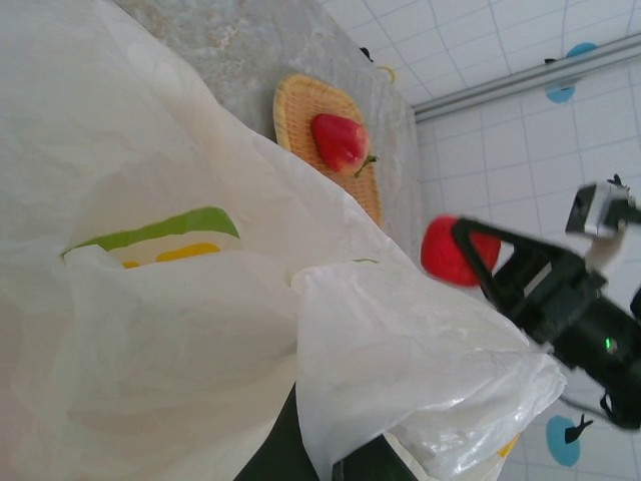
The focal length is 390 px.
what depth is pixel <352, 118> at Roughly 50.0 cm.
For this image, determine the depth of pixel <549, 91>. 74.5 cm from the camera.
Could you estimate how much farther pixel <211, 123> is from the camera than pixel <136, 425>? Roughly 8.0 cm farther from the camera.
